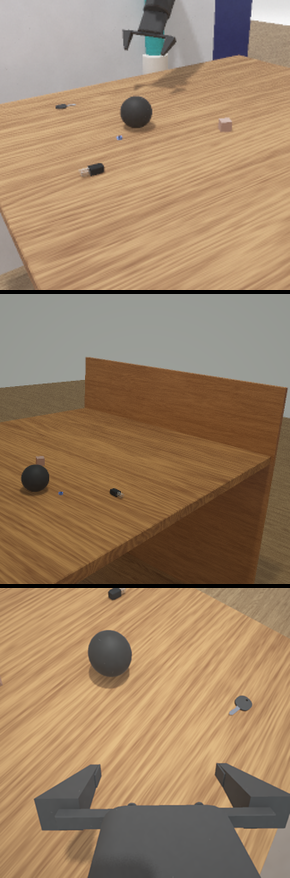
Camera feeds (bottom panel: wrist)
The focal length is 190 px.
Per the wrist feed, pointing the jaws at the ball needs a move up.
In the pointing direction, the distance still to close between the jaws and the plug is 0.332 m.
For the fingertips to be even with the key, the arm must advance 0.181 m.
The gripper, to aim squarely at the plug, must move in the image up.
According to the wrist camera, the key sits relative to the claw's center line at 0.013 m up.
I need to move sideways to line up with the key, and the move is 0.150 m to the right.
